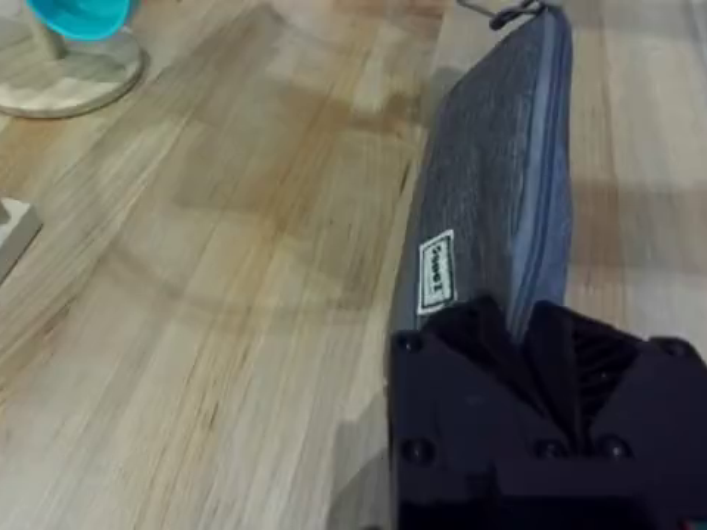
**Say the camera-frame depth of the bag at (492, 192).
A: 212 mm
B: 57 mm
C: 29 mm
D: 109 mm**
A: 212 mm

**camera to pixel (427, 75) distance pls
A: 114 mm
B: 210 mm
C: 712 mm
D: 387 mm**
D: 387 mm

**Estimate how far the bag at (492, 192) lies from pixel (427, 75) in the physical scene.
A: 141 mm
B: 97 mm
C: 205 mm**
C: 205 mm

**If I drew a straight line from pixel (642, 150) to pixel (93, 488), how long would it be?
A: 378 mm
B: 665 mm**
A: 378 mm

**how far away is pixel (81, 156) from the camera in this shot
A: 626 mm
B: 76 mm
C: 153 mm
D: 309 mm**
D: 309 mm

